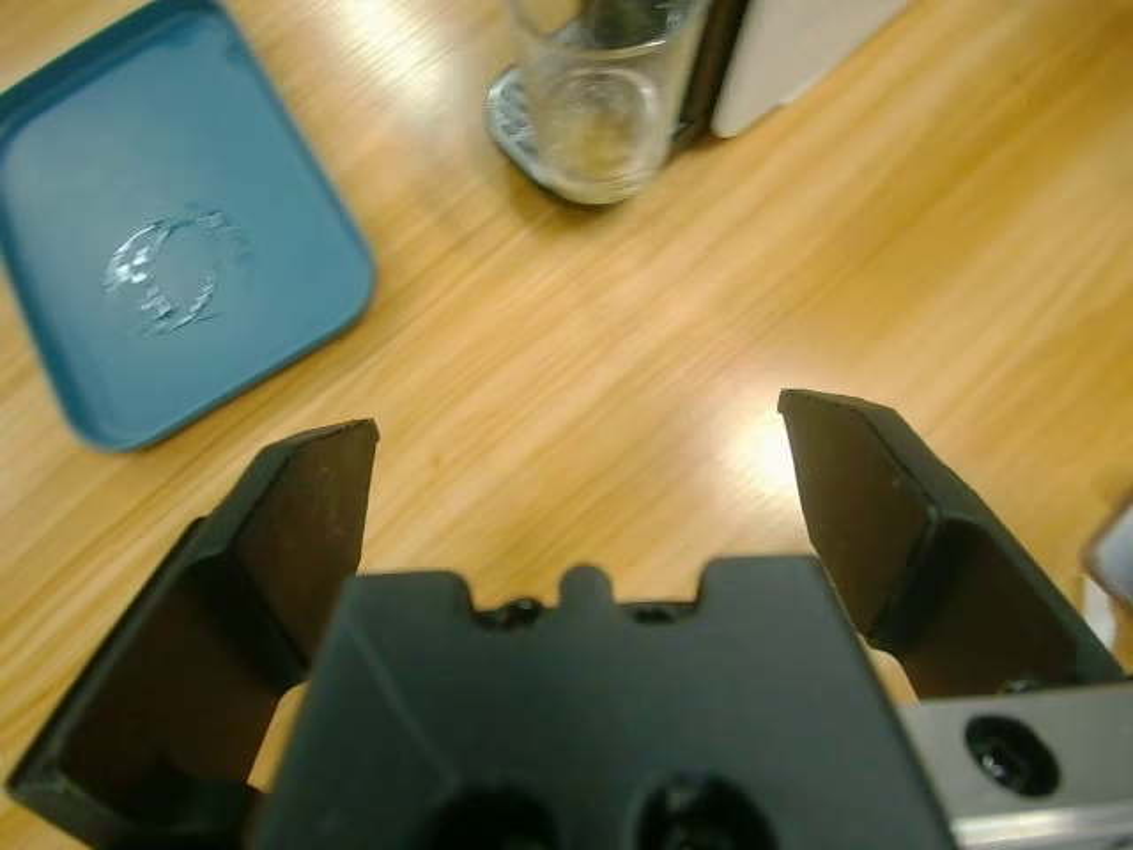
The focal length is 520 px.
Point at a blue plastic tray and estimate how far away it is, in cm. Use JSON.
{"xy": [183, 248], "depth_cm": 27.4}
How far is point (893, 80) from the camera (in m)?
0.288
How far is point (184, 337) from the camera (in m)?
0.267
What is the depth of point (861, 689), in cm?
4.5
